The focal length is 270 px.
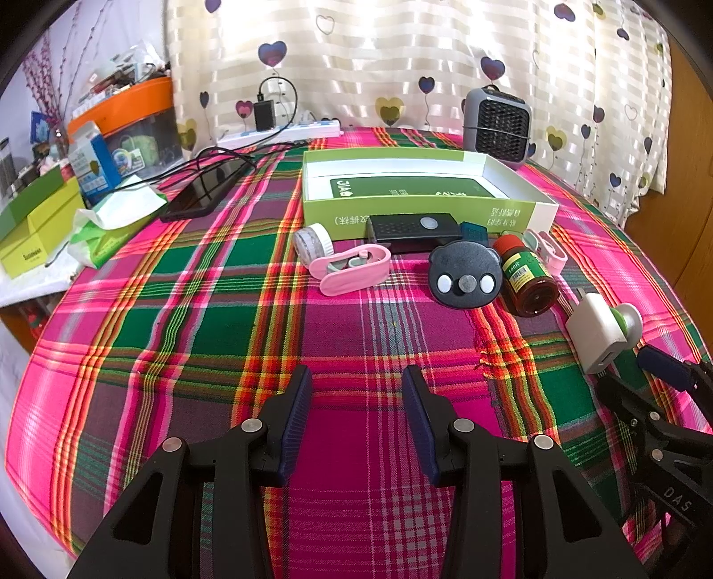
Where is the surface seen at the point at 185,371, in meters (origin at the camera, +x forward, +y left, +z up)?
(0.125, 0.093, -0.037)

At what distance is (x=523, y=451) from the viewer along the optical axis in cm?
6.4

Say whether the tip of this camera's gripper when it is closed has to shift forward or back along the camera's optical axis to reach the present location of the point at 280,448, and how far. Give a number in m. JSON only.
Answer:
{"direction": "back", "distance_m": 0.061}

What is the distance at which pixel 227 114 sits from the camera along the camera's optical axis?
48.3 centimetres

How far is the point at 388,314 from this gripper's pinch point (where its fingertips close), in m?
0.042

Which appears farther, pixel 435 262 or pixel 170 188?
pixel 170 188

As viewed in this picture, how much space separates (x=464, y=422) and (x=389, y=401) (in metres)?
0.048

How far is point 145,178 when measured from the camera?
408 mm

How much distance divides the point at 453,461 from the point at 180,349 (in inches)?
5.87

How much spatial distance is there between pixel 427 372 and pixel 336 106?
612mm

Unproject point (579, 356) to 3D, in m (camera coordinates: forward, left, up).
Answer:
(0.125, -0.137, -0.033)

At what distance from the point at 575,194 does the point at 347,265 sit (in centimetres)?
45.7

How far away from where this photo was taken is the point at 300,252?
0.565 ft

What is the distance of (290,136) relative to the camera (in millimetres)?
455

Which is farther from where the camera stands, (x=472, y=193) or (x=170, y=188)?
(x=170, y=188)

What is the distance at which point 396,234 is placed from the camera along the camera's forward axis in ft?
0.580

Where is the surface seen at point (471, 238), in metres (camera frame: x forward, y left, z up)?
(0.187, -0.085, 0.047)

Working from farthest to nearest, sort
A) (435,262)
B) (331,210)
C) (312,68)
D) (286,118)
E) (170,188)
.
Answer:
(286,118) → (312,68) → (170,188) → (331,210) → (435,262)

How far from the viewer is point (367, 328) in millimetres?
148

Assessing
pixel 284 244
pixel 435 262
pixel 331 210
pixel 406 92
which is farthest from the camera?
pixel 406 92

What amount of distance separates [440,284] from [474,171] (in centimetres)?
25.3

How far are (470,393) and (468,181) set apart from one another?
0.923 feet

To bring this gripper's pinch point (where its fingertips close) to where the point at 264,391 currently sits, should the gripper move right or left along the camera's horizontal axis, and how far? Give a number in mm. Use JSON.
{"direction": "left", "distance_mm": 43}

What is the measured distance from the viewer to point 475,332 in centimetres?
14.5

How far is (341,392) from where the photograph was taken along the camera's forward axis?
0.400 ft

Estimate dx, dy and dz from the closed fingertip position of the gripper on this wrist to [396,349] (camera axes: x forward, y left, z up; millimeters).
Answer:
(8, -21, 11)

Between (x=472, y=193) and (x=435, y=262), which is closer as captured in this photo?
(x=435, y=262)
